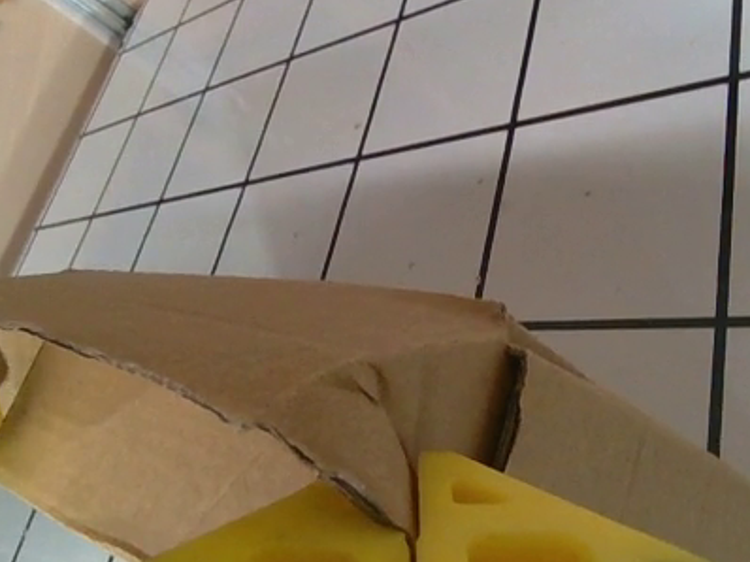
fingertips—the cardboard @ (238, 412) distance? Use millimeters.
=> 32
